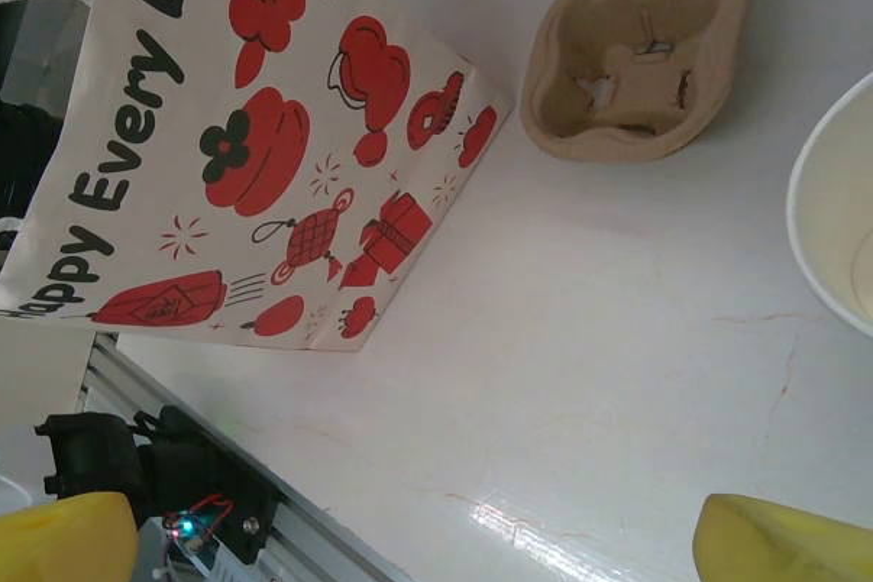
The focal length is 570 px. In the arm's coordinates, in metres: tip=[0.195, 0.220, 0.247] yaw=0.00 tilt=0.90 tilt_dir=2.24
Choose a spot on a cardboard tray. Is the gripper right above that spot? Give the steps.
Cardboard tray: at (634, 60)
Where the gripper would land: (710, 465)
Error right in the picture ≈ -0.016 m
Error up in the picture ≈ 0.222 m
Picture right, in the arm's axes = (cos(yaw), sin(yaw)) = (cos(0.00), sin(0.00)) = (1.000, 0.000)
Picture up, in the arm's axes = (-sin(yaw), cos(yaw)) = (0.000, 1.000)
Move = error right × picture right + error up × picture up = -0.016 × (1.000, 0.000) + 0.222 × (0.000, 1.000) = (-0.016, 0.222) m
Target = tip + move = (0.195, 0.220) + (-0.016, 0.222) = (0.179, 0.442) m
Distance to move = √((-0.016)² + 0.222²) = 0.223 m
Lined up (within 0.02 m)? 0.223 ≥ 0.02, so no
